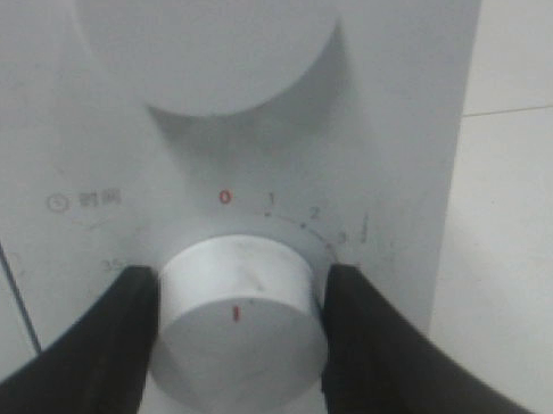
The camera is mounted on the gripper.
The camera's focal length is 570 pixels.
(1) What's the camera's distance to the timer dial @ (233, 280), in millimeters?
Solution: 108 millimeters
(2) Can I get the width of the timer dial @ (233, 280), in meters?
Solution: 0.031 meters
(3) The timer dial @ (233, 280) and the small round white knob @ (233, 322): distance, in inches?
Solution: 0.3 inches
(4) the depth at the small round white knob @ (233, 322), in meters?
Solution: 0.108 meters
